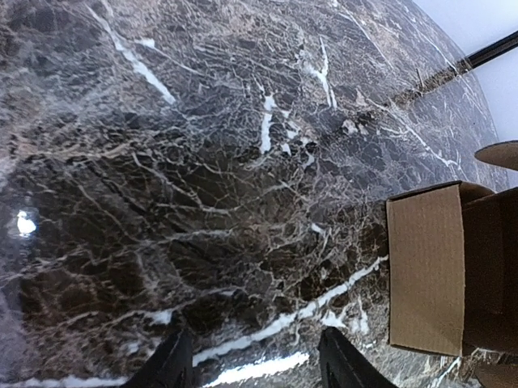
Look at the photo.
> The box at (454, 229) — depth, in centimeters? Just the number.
13.3
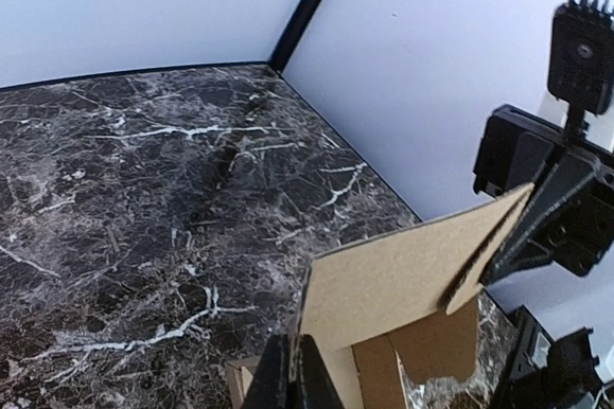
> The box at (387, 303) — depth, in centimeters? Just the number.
10.8
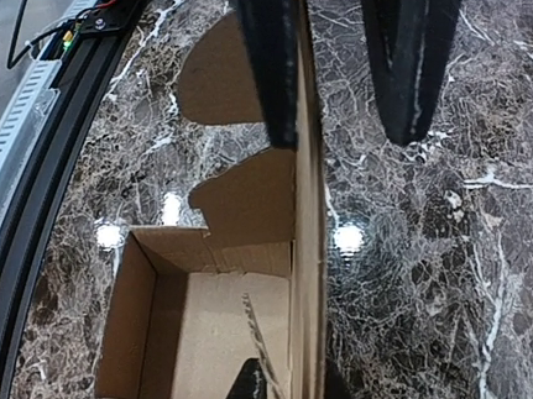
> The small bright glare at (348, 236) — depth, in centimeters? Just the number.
30.6
